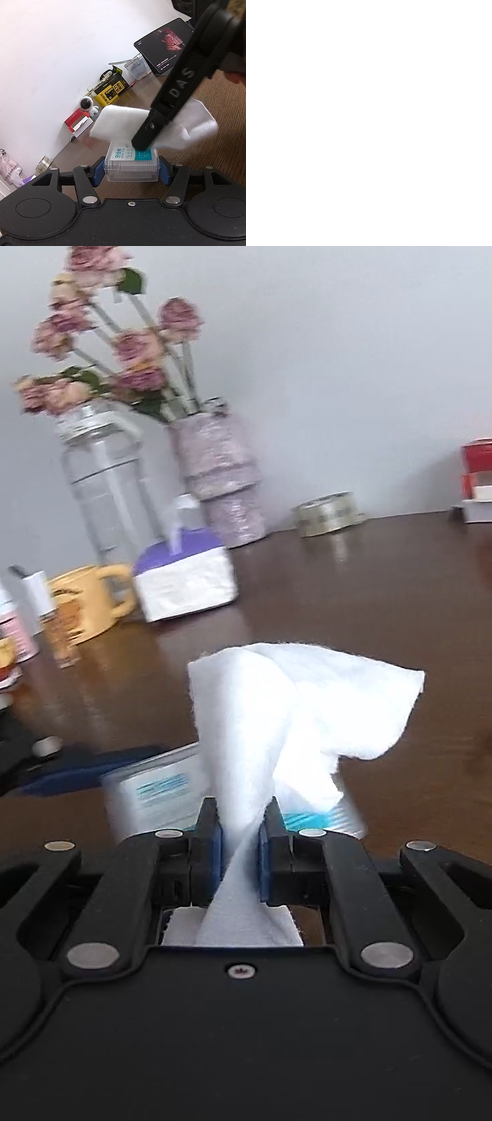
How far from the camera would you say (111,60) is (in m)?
0.809

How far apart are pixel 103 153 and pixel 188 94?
233 millimetres

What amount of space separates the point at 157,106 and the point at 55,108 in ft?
2.341

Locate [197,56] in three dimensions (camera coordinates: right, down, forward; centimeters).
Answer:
(4.4, -4.0, 6.8)

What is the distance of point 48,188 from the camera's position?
0.219ft

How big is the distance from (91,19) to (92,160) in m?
0.882

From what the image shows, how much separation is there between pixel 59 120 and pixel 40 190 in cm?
70.9

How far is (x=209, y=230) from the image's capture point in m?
0.034

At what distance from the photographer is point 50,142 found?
0.682 metres

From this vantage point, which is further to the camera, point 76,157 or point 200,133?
point 76,157

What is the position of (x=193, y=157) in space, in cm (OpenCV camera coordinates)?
(7.2, 3.6, 13.0)

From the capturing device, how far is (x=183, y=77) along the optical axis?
0.079 metres

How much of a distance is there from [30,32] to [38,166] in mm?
755

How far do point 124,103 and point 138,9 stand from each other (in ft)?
2.985

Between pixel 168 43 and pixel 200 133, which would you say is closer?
pixel 200 133

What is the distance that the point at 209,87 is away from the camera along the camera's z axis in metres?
0.209

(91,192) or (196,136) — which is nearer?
(91,192)

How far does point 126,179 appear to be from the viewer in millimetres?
118

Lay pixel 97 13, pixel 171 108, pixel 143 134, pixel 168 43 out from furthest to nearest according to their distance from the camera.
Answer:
pixel 97 13 > pixel 168 43 > pixel 143 134 > pixel 171 108

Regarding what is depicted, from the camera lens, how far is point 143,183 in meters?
0.149

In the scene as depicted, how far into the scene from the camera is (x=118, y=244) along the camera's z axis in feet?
0.115

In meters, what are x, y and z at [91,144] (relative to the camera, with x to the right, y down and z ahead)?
(-0.091, 0.063, 0.395)

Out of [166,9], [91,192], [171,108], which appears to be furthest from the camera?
[166,9]
